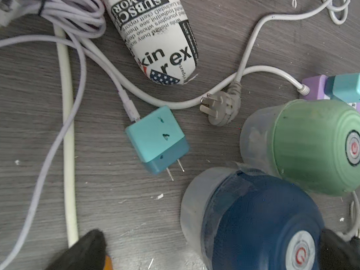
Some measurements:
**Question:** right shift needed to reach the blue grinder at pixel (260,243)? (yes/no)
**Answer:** Yes.

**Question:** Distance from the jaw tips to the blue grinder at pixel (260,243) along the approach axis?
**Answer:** 2.4 cm.

